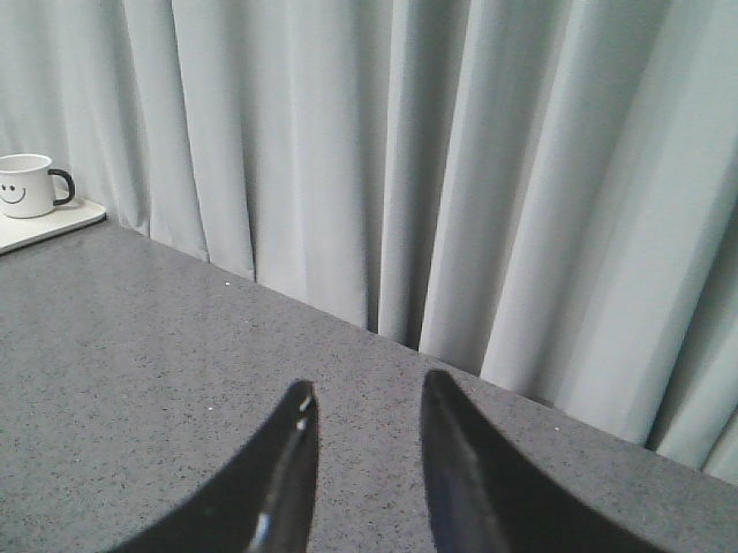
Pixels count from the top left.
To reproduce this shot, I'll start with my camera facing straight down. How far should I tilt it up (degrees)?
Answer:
61
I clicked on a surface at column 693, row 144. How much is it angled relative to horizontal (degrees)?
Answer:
90
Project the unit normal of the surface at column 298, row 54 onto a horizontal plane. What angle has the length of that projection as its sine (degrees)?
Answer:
86
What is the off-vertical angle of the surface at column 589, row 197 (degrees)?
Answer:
0
